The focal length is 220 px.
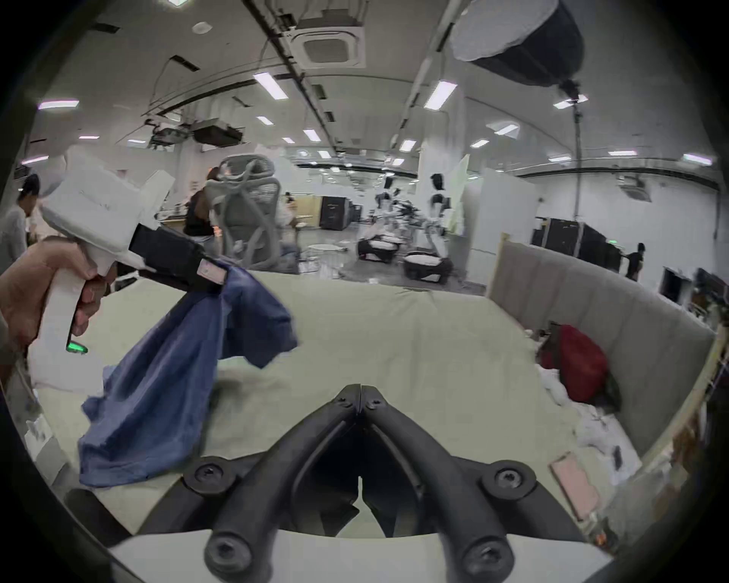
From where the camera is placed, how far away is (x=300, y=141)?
6.342 m

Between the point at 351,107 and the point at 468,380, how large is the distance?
7473mm

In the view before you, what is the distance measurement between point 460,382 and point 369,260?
3.452m

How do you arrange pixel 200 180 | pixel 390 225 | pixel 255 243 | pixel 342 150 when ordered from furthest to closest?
1. pixel 342 150
2. pixel 200 180
3. pixel 390 225
4. pixel 255 243

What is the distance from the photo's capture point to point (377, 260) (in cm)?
380.5

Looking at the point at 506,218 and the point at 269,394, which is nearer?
the point at 269,394

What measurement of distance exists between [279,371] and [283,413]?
0.400 feet

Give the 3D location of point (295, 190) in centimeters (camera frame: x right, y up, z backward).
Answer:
(-232.1, 342.0, -657.9)

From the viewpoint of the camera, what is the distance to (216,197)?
1.016m

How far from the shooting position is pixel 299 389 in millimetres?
407

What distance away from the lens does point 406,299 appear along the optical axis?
3.153ft

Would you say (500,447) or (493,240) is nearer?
(500,447)

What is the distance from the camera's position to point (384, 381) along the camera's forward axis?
465mm

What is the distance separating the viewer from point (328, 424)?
75 millimetres

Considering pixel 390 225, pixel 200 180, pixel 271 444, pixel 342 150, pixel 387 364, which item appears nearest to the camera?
pixel 271 444

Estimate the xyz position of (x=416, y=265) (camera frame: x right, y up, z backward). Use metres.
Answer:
(0.710, 0.364, -2.877)

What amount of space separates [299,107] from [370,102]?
213.2 centimetres

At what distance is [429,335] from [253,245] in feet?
3.676

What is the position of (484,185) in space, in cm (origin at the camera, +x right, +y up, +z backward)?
(166.4, 147.0, -247.1)

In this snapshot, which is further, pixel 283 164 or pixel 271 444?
pixel 283 164

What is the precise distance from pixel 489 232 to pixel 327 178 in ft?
20.281

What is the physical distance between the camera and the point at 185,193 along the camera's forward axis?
491.7 cm

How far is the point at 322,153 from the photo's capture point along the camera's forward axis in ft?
22.090
